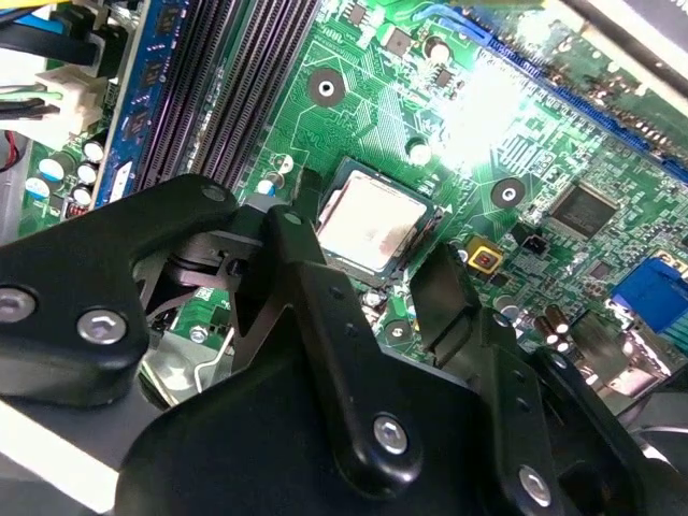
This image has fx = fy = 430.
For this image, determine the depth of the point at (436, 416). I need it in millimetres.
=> About 81 millimetres.
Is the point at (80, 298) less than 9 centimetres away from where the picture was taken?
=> Yes.
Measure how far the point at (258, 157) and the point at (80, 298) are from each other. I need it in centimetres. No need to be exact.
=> About 9 centimetres.
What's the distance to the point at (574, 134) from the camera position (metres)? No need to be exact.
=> About 0.14 metres.
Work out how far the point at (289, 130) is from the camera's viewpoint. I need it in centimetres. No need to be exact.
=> About 14 centimetres.
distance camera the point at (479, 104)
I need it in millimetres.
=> About 139 millimetres.
